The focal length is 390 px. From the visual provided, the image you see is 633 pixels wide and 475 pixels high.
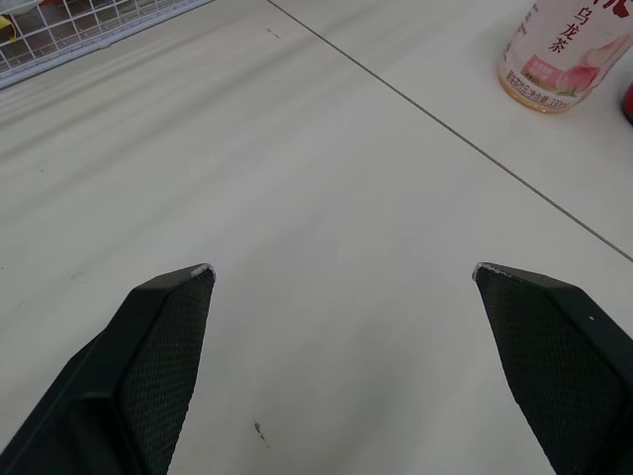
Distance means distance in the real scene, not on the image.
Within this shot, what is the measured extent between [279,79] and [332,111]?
43 mm

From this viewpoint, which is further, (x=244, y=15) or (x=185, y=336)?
(x=244, y=15)

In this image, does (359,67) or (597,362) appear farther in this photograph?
(359,67)

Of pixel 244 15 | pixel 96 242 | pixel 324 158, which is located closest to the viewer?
pixel 96 242

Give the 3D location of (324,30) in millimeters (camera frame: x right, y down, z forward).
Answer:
(4, -151, 281)

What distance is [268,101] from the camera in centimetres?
24.2

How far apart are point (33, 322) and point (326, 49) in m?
0.238

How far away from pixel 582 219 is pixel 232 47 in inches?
9.74

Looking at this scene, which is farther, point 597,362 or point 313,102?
point 313,102

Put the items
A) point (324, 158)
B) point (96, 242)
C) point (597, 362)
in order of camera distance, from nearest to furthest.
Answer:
1. point (597, 362)
2. point (96, 242)
3. point (324, 158)

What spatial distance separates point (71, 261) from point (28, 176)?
5.9 centimetres

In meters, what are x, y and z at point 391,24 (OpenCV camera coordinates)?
(0.055, -0.166, 0.299)

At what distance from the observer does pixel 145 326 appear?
6.5 centimetres

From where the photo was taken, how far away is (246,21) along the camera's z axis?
27.8cm

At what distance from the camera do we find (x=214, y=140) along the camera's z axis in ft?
0.722

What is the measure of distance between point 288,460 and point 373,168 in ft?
0.502

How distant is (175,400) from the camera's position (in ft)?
0.242

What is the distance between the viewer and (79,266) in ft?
0.569

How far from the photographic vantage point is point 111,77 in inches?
9.19

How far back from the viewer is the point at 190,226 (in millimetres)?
189

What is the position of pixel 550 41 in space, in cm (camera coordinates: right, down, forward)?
(13.9, -11.8, 23.1)

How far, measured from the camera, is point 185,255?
18.0 cm

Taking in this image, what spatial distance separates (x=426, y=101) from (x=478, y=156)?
53 millimetres
